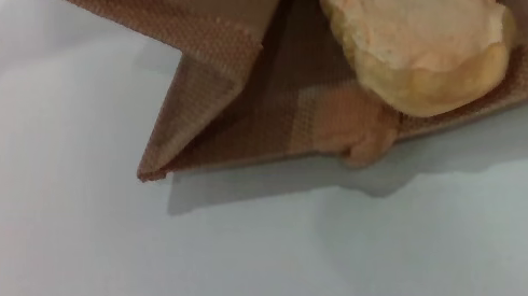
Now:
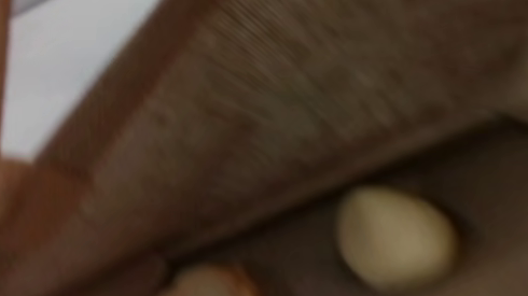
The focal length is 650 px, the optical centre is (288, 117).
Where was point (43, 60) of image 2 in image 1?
out of view
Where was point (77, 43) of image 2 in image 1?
out of view
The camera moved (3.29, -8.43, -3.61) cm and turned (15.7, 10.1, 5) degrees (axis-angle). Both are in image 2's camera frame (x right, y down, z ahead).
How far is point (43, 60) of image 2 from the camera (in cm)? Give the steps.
Same point in image 1: out of view, so can't triangulate
Depth ≈ 69.4 cm
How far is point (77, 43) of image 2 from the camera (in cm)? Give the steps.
Same point in image 1: out of view, so can't triangulate
Depth ≈ 70.6 cm
